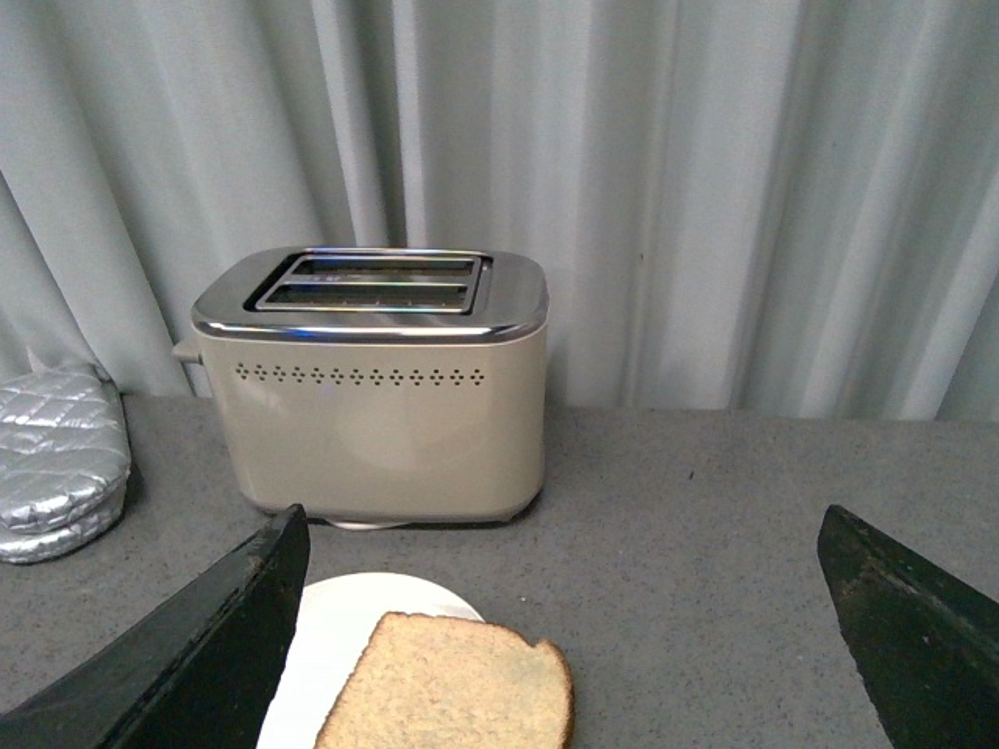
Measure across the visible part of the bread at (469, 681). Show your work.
Real span ≈ 13.2 cm
Edges: (348, 681), (570, 681)
Apparent span = 570 - 348 = 222 px
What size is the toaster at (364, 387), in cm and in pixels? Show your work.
Real span ≈ 23.6 cm
Edges: (211, 387), (543, 387)
Apparent span = 543 - 211 = 332 px
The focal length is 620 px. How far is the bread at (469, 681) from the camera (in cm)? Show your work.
Distance = focal length · real span / apparent span = 620 · 13.2 / 222 = 36.9 cm
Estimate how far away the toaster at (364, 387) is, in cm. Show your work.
Distance = focal length · real span / apparent span = 620 · 23.6 / 332 = 44.1 cm
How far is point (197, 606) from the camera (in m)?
0.07
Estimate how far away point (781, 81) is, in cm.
48.2
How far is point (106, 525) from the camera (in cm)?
49.5
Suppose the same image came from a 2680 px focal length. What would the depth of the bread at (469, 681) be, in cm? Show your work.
Distance = focal length · real span / apparent span = 2680 · 13.2 / 222 = 159.4 cm
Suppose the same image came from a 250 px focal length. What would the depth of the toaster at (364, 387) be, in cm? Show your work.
Distance = focal length · real span / apparent span = 250 · 23.6 / 332 = 17.8 cm
